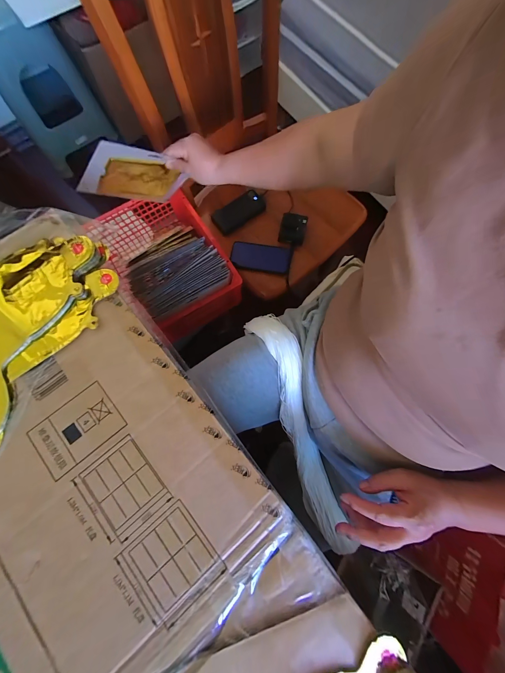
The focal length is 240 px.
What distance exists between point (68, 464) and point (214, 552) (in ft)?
0.60

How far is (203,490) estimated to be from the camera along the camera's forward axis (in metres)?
0.26

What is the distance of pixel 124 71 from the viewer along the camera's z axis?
469 mm

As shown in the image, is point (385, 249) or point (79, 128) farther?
point (79, 128)

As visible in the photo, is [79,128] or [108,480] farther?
[79,128]

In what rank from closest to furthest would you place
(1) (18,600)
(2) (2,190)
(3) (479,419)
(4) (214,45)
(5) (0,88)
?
(3) (479,419), (1) (18,600), (4) (214,45), (5) (0,88), (2) (2,190)

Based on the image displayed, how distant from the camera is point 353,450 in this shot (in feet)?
1.18

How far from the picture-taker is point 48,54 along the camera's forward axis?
0.94 m

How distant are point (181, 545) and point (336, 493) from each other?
0.30 metres

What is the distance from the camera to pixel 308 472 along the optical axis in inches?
17.42

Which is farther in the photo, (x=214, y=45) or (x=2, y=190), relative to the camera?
(x=2, y=190)

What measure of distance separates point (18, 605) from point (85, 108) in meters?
1.72

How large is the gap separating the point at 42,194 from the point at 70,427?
1812 mm

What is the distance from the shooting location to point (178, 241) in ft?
2.08

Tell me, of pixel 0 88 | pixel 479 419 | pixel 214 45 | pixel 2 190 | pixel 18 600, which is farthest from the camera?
pixel 2 190

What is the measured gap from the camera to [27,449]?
0.26m

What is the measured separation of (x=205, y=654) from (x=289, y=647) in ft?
0.27

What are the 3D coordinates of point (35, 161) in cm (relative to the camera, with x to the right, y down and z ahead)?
(-124.1, -99.6, 134.6)

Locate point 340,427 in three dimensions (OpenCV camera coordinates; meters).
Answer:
(0.128, 0.134, 0.356)

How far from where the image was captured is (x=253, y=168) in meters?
0.41

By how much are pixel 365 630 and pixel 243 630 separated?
0.12 metres

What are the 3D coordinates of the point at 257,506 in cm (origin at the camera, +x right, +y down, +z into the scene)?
(0.4, 18.5, 26.3)

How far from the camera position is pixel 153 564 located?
24.6 centimetres
